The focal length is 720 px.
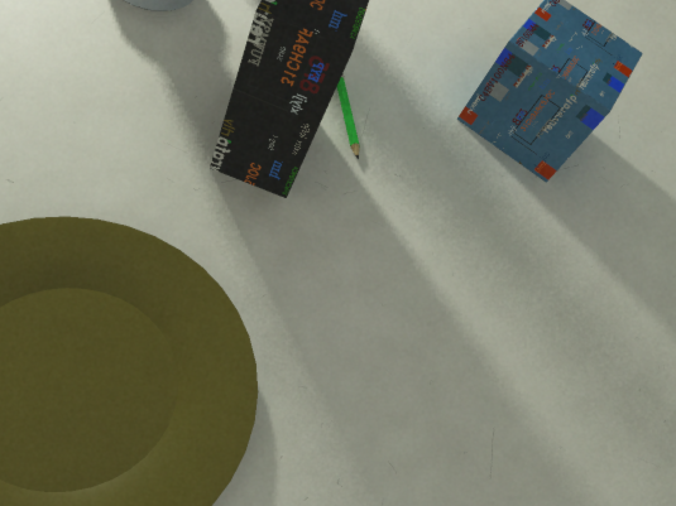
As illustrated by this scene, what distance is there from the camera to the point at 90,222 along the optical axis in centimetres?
46.0

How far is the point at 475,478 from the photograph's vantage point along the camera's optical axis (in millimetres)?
468

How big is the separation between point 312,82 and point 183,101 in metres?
0.154

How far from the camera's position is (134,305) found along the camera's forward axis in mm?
450

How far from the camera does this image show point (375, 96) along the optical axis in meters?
0.643

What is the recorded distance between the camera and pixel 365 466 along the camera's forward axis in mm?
448

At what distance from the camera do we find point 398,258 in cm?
54.9

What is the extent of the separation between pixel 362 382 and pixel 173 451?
134mm

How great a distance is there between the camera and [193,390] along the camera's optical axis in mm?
430

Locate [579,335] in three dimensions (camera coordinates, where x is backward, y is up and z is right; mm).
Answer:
(-567, -65, 190)

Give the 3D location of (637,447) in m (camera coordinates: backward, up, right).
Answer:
(-0.525, -0.142, 0.219)

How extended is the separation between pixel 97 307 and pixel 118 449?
0.091 meters

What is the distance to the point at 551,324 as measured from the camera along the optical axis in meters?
0.563

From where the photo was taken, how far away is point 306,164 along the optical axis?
570 mm

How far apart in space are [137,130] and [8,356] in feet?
0.653

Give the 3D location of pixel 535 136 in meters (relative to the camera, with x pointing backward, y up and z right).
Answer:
(-0.631, 0.102, 0.174)

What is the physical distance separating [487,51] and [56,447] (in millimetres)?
562
